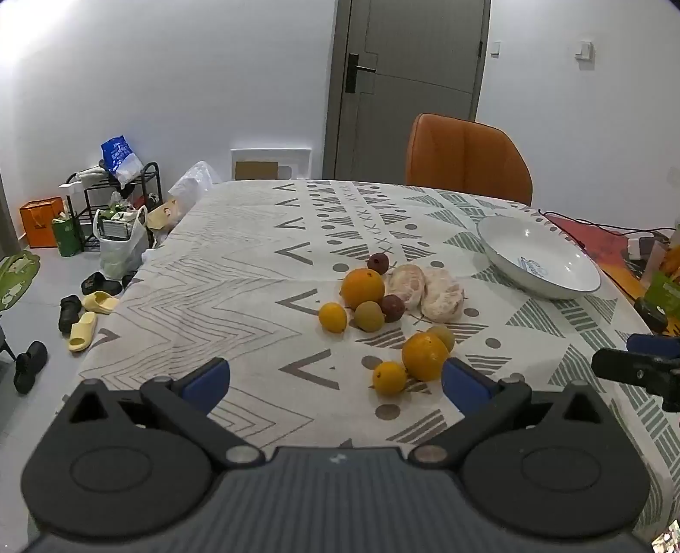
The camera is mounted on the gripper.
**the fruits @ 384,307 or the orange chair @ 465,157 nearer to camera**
Looks like the fruits.

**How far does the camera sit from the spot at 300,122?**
Around 163.1 cm.

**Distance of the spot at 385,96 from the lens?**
Roughly 158.2 cm from the viewpoint.

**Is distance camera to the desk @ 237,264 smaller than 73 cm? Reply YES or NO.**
YES.

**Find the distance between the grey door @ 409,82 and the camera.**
Looks like 154.5 cm.

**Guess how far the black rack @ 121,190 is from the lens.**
Roughly 150.7 cm.

